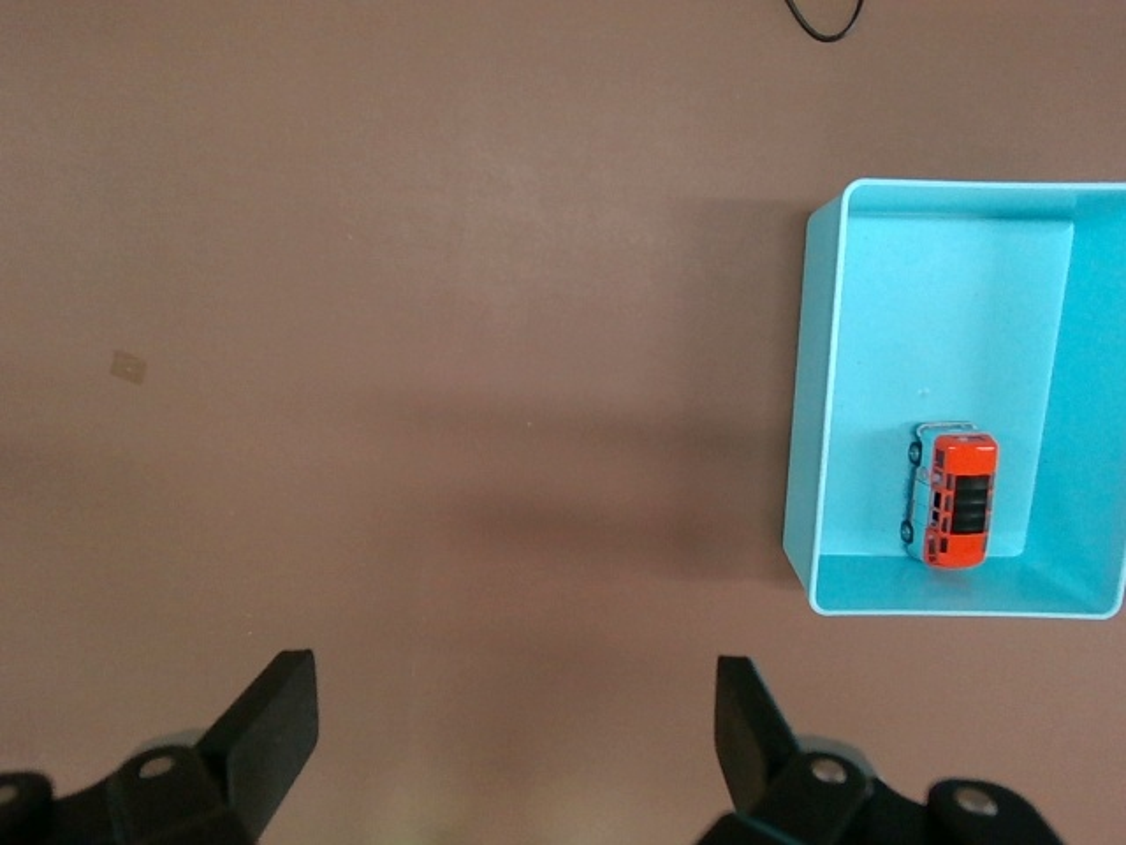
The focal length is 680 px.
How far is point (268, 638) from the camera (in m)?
0.635
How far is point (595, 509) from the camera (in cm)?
61.1
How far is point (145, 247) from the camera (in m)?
0.574
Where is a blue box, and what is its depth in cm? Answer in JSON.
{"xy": [963, 300], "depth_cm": 57.6}
